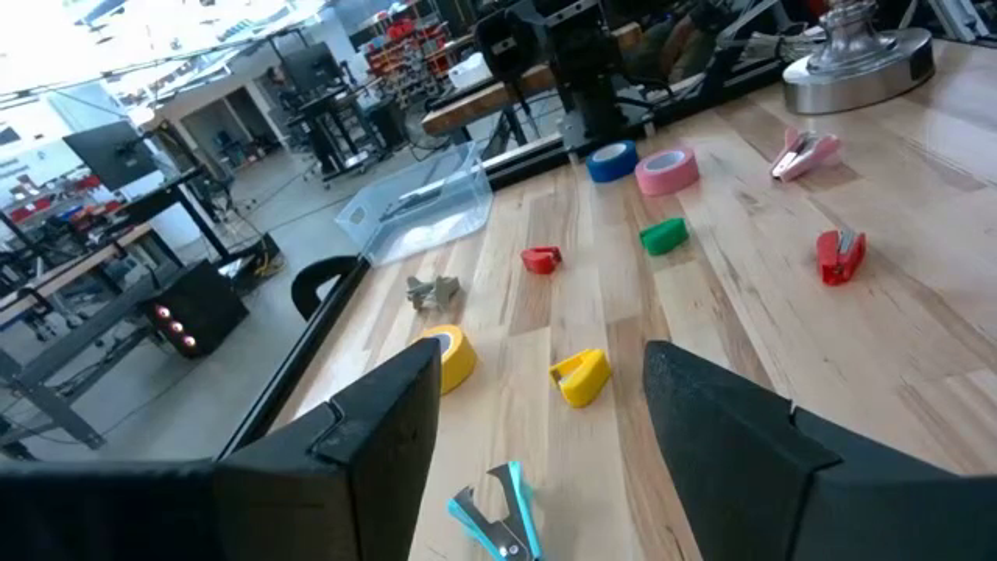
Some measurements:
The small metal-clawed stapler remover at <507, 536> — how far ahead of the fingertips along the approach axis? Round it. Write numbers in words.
ten centimetres
